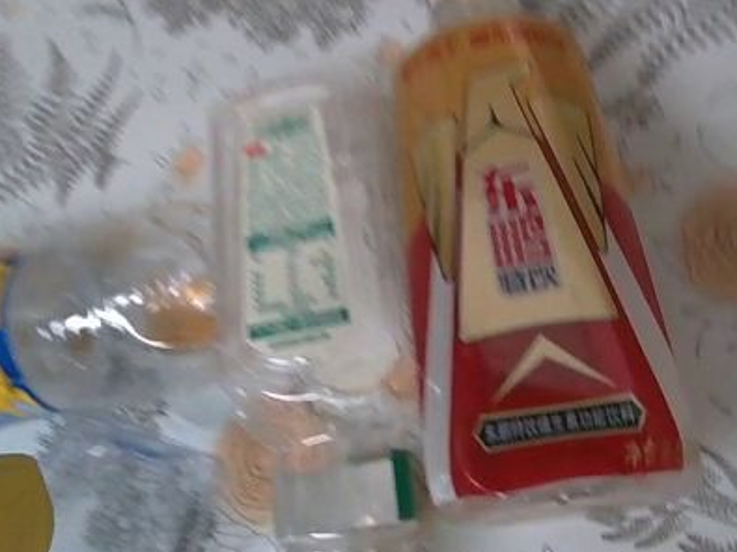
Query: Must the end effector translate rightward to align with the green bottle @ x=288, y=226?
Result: No
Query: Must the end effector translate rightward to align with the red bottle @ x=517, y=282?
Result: Yes
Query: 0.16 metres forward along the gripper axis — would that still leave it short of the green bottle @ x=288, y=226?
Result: No
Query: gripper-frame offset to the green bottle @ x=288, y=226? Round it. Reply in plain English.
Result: The TCP reaches the green bottle @ x=288, y=226 after a tool-frame translation of 3 centimetres to the left, 2 centimetres down and 12 centimetres forward.
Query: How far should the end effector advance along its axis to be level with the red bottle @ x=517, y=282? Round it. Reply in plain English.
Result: Counting only the direction the gripper points, the red bottle @ x=517, y=282 is ahead of the jaw tips by 9 centimetres.
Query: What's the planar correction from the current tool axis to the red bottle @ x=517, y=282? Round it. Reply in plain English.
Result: To center the red bottle @ x=517, y=282 on the tool axis, the gripper moves 3 centimetres to the right and 2 centimetres down.
